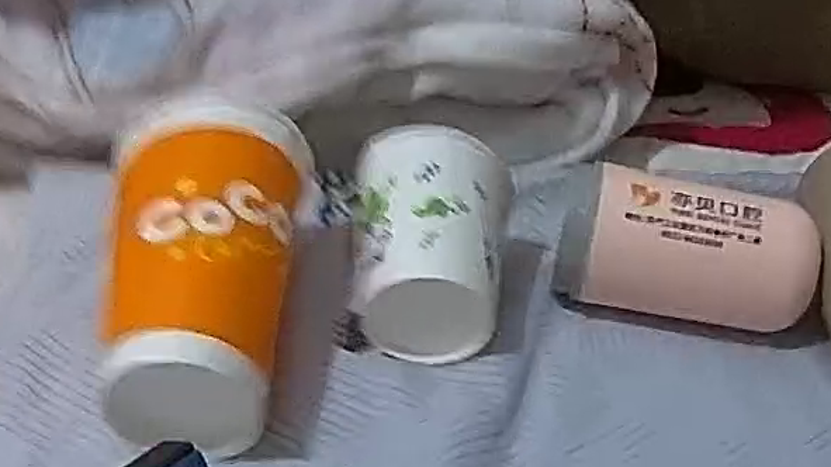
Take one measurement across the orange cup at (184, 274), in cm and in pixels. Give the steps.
Real size ~ 7.3 cm
Edges: (106, 264), (295, 288)
Size in the image = sqrt((295 - 106)**2 + (288 - 264)**2) = 191 px
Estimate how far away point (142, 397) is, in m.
0.34
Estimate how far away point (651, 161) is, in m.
0.59
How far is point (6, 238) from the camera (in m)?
0.46
